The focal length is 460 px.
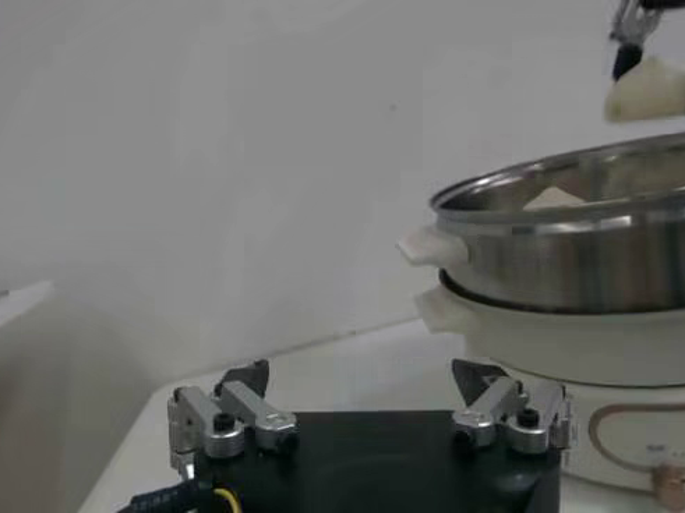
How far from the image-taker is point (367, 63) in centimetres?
65.8

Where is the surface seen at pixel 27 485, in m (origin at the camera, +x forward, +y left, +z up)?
(0.748, 0.527, -0.383)

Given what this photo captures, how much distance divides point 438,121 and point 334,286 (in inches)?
11.58

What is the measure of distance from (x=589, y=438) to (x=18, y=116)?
0.78 meters

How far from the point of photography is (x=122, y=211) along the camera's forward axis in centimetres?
67.1

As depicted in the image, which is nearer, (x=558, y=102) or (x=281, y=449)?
(x=281, y=449)

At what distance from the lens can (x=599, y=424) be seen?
31.4 centimetres

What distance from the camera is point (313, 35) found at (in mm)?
644

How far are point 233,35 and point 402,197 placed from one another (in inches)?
13.08

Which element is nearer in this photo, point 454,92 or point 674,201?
point 674,201

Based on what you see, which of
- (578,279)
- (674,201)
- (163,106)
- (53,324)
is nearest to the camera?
(674,201)

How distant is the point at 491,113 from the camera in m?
0.68

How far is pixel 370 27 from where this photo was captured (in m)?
0.65

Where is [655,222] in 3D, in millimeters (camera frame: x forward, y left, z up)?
(263, -180, 20)

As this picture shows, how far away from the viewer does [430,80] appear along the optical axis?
669mm

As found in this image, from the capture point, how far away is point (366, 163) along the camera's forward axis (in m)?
0.69

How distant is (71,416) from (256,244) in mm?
415

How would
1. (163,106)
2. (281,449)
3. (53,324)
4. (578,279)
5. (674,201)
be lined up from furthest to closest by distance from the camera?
(53,324), (163,106), (578,279), (674,201), (281,449)

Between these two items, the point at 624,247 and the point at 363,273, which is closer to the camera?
the point at 624,247

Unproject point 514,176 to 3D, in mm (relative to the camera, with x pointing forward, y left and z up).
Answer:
(508, -189, 88)

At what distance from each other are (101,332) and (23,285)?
0.13 metres

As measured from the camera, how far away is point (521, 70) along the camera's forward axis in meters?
0.67

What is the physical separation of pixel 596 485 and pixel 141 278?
2.052 ft
